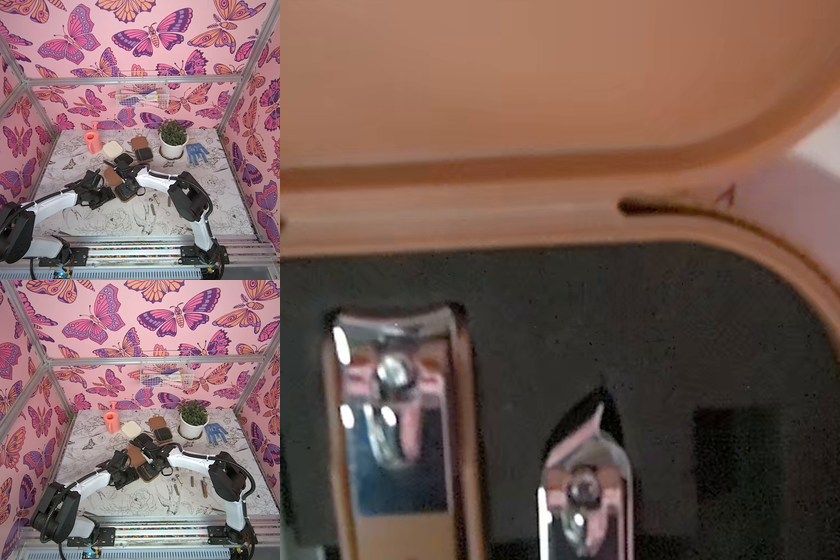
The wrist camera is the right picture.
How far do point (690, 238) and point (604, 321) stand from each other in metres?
0.014

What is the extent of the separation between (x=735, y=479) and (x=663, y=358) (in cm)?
1.9

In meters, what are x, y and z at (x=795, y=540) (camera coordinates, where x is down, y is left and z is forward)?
(0.033, -0.032, 0.096)

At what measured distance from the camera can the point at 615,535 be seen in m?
0.095

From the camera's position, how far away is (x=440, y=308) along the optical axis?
9.6cm

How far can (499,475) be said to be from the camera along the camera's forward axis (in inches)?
3.83

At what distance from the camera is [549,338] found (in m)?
0.096

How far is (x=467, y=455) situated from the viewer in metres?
0.097

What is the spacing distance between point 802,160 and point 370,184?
0.194 feet

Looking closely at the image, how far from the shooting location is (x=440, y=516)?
95 mm

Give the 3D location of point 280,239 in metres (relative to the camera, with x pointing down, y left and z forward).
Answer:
(-0.004, 0.034, 0.096)

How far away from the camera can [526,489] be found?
9.7 centimetres

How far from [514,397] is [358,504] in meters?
0.024

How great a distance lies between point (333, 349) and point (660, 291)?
4.2 cm

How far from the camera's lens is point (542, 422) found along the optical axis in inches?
3.81

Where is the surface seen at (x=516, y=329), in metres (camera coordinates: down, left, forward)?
(0.006, 0.005, 0.096)

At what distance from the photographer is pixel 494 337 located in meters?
0.096
